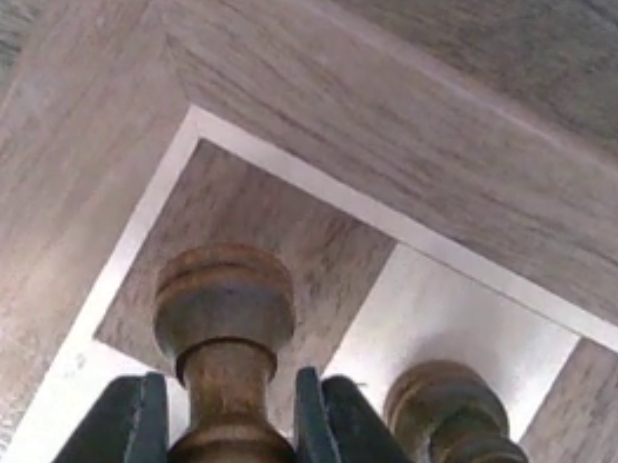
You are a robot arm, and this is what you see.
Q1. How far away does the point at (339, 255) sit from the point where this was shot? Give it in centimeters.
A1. 13 cm

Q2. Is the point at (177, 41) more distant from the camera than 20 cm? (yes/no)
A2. no

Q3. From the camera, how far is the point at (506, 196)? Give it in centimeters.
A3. 13 cm

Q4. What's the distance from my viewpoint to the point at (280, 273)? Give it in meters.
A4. 0.11 m

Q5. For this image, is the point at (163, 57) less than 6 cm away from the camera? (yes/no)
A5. no

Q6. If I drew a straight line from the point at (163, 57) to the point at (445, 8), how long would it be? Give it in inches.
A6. 2 in

